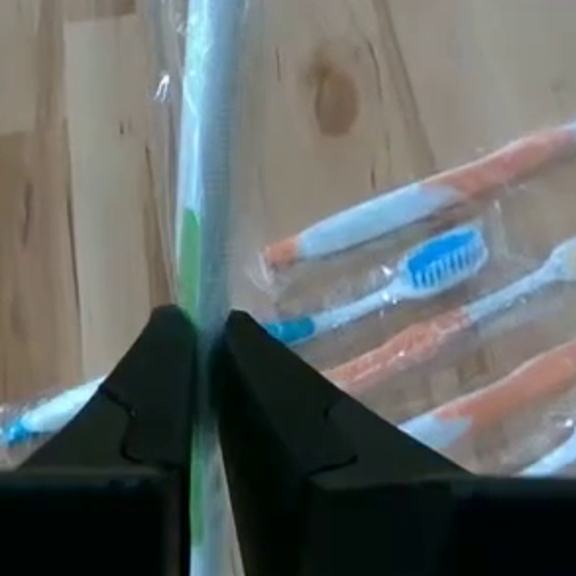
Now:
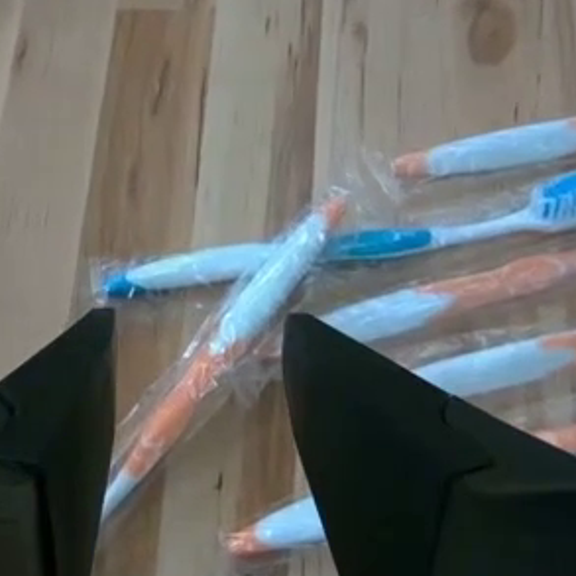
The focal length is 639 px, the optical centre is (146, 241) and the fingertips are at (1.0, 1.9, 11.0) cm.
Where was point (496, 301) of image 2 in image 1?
[389, 379]
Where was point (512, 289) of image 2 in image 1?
[400, 365]
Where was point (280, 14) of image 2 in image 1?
[131, 117]
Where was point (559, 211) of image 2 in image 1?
[426, 278]
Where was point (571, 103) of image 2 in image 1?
[421, 160]
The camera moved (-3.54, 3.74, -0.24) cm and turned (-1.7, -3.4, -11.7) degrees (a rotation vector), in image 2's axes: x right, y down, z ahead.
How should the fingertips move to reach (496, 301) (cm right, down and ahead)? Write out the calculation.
In image 1: (389, 379)
Lens distortion: small
With the camera's turn undone = (389, 379) rotated by (1.7, 3.4, 11.7) degrees = (399, 413)
Shift in y = 413 - 301 = 112 px
Pixels from centre = 413 - 241 = 172 px
Depth = (focal length * move down - pixels from centre * move ahead) / shift = (639 * 3.74 - 172 * (-0.24)) / 112 = (2389.86 - (-41.28)) / 112 = 2431.14 / 112 = 21.7 cm
Right of the camera = (x - centre x) * depth / focal length = (496 - 146) * 21.7 / 639 = 11.9 cm
Down from the camera = (y - centre y) * depth / focal length = (301 - 241) * 21.7 / 639 = 2.0 cm
From the fingertips = (right, down, depth) - fingertips = (11.9, 2.0, 21.7) - (1.0, 1.9, 11.0) = (10.9, 0.1, 10.7) cm
Would closing now pinch that exact spot? no
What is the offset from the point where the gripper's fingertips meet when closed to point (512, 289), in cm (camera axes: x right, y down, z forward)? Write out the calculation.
In image 1: (400, 365)
Lens distortion: small
With the camera's turn undone = (400, 365) rotated by (1.7, 3.4, 11.7) degrees = (414, 402)
Shift in y = 402 - 289 = 113 px
Pixels from centre = 402 - 241 = 161 px
Depth = (focal length * move down - pixels from centre * move ahead) / shift = (639 * 3.74 - 161 * (-0.24)) / 113 = (2389.86 - (-38.64)) / 113 = 2428.5 / 113 = 21.5 cm
Right of the camera = (x - centre x) * depth / focal length = (512 - 146) * 21.5 / 639 = 12.3 cm
Down from the camera = (y - centre y) * depth / focal length = (289 - 241) * 21.5 / 639 = 1.6 cm
From the fingertips = (right, down, depth) - fingertips = (12.3, 1.6, 21.5) - (1.0, 1.9, 11.0) = (11.3, -0.3, 10.5) cm
Would closing now pinch that exact spot? no
